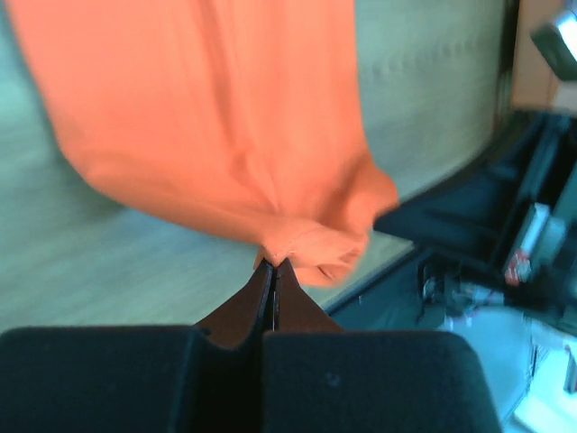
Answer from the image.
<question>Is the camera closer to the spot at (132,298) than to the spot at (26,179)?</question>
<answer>no</answer>
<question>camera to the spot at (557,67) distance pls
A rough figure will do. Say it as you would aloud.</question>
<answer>twenty-two centimetres</answer>
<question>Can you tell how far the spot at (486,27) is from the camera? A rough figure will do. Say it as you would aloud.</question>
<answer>thirty-nine centimetres</answer>
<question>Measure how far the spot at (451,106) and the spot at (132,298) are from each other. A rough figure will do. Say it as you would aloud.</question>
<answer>thirty-six centimetres</answer>
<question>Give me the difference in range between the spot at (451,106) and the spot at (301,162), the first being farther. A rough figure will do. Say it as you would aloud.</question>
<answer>twelve centimetres</answer>
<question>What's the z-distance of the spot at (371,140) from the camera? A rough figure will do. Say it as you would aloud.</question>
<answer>thirty-one centimetres</answer>
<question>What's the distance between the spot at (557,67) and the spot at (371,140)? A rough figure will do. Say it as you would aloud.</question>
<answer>fourteen centimetres</answer>
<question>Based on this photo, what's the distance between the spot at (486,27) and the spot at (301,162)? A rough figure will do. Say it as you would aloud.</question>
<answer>thirty centimetres</answer>
